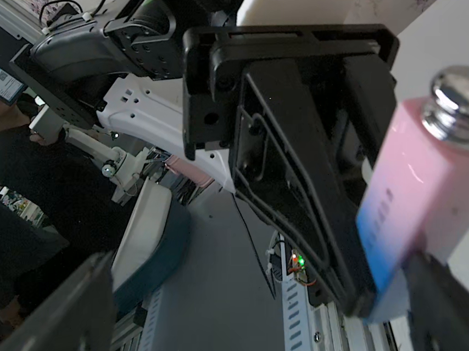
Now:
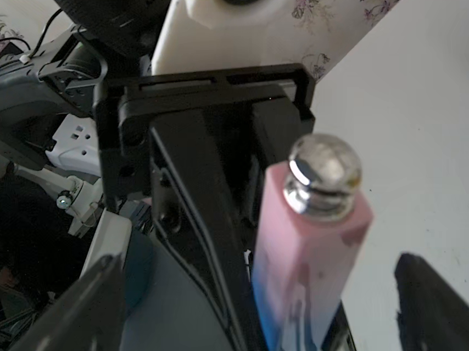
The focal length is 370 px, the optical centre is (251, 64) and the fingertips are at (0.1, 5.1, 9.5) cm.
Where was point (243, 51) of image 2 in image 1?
[333, 5]
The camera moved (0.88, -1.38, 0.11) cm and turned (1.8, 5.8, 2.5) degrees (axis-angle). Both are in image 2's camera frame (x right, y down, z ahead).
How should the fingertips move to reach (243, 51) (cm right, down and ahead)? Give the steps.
Match in image 1: (333, 5)
Lens distortion: small, but non-square pixels can throw off triangulation
Depth: about 16.6 cm
Right of the camera = (x - centre x) * depth / focal length = (243 - 251) * 16.6 / 370 = -0.4 cm
Down from the camera = (y - centre y) * depth / focal length = (51 - 64) * 16.6 / 370 = -0.6 cm
Offset = (right, down, depth) - fingertips = (-0.4, -0.6, 16.6) - (0.1, 5.1, 9.5) = (-0.5, -5.7, 7.1) cm
Is that point where the fingertips would close? no
